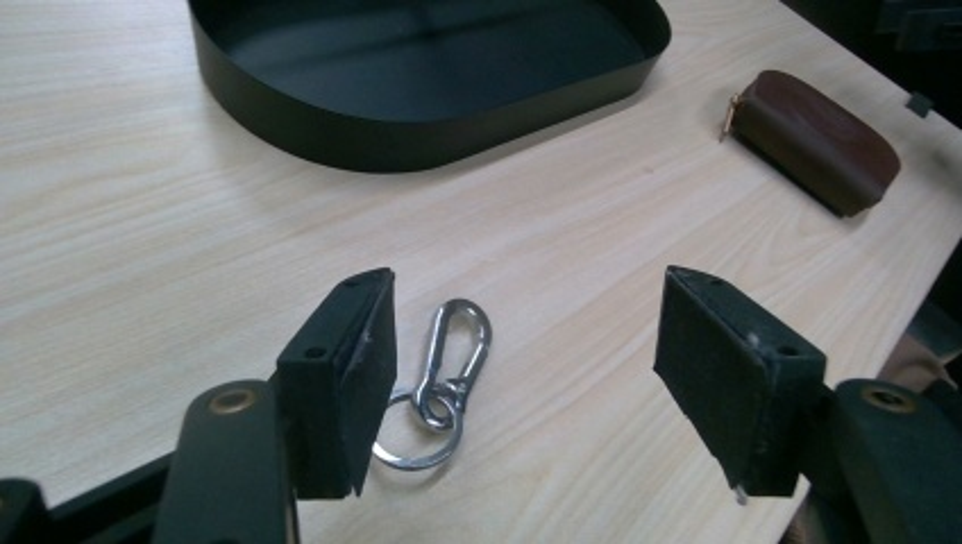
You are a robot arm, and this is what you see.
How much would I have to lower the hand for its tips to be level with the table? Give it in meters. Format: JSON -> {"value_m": 0.07}
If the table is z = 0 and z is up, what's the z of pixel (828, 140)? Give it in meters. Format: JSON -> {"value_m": 0.03}
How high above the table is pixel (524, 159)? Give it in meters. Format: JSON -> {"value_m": 0.00}
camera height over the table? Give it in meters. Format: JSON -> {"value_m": 0.16}
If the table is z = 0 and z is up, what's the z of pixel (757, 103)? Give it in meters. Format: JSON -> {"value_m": 0.03}
